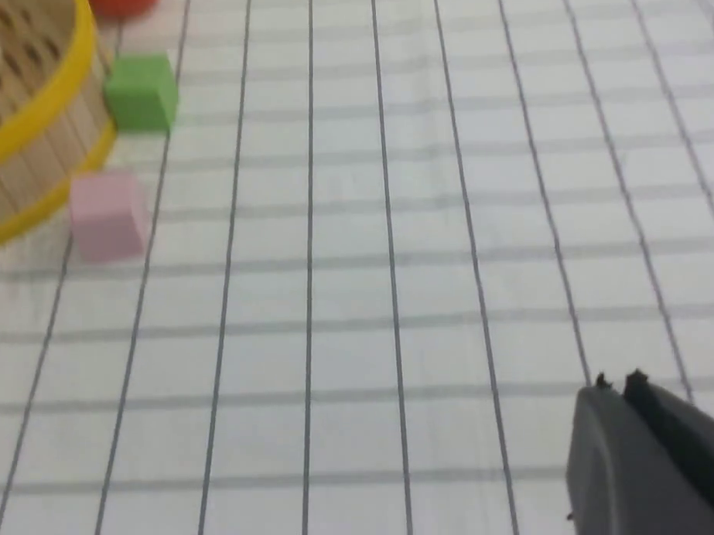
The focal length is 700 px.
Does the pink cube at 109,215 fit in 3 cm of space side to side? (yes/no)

no

